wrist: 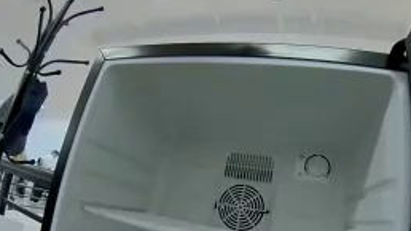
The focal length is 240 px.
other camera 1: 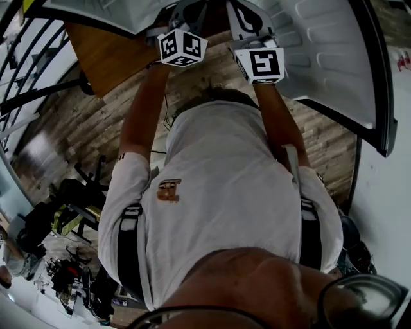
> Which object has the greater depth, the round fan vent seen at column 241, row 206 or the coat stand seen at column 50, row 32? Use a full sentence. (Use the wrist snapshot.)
Given the round fan vent seen at column 241, row 206 and the coat stand seen at column 50, row 32, the farther one from the lens is the coat stand.
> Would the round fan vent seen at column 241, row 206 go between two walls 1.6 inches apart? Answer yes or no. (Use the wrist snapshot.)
no
